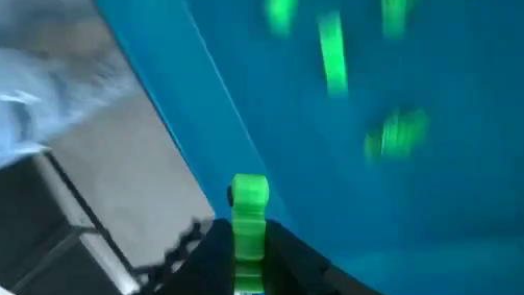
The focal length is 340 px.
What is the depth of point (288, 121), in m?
0.23
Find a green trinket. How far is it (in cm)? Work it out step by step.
Pixel: (247, 211)
Edge pixels: (250, 173), (250, 293)
Span in pixels = 293 - 173 = 120 px
Actual span ≈ 3.5 cm
Depth = focal length × actual span / span in pixels = 340 × 3.5 / 120 = 9.9 cm
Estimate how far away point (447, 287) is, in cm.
21.0
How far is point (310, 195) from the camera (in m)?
0.25
